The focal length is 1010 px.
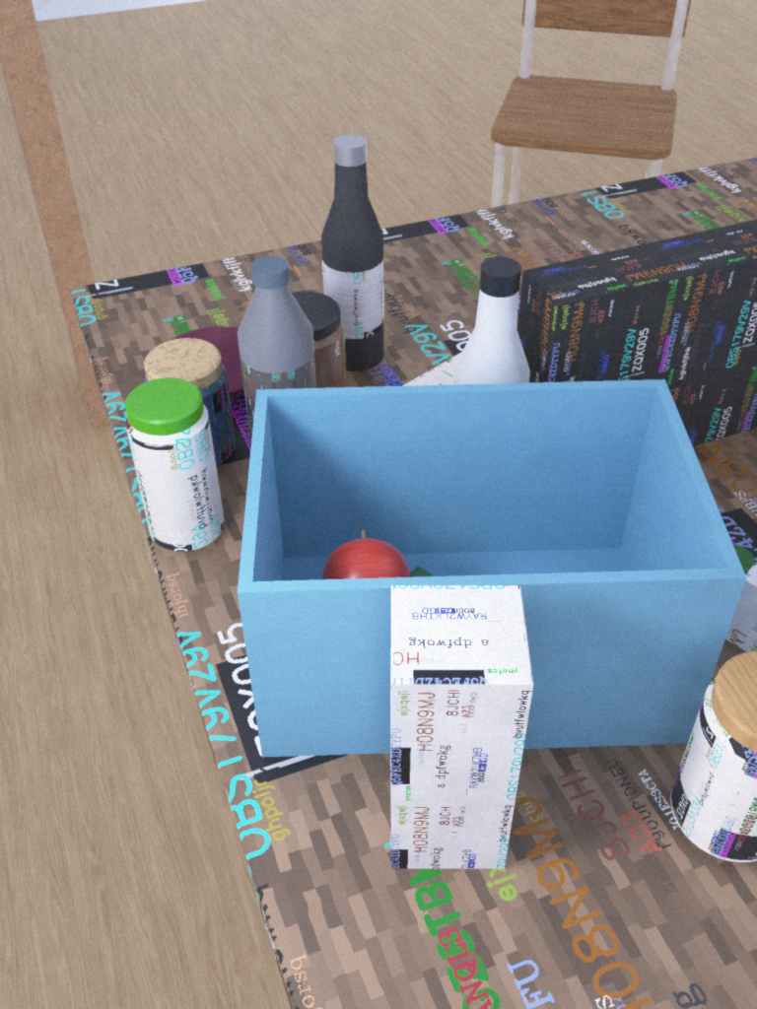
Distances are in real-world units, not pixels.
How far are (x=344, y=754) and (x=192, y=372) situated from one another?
1.166 feet

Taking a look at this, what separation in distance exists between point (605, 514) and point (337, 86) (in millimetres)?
3551

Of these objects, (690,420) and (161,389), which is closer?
(161,389)

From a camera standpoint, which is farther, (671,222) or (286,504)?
(671,222)

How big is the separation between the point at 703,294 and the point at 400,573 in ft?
1.16

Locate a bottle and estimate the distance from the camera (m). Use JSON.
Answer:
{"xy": [355, 256], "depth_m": 0.957}

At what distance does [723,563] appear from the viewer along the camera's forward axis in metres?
0.61

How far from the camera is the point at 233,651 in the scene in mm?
775

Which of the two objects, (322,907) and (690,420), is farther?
(690,420)

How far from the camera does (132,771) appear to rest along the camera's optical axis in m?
1.69

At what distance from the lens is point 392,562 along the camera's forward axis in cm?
70.9

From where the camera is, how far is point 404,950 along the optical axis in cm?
60.6

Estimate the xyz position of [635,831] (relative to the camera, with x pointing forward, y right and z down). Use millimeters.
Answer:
(663, 168, 214)

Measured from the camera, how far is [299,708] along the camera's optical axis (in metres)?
0.67

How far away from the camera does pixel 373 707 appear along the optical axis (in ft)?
2.20

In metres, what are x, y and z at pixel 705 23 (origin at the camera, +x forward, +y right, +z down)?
(4.474, 1.447, -2.132)

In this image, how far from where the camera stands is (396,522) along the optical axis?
822 millimetres

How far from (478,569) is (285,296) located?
272 mm
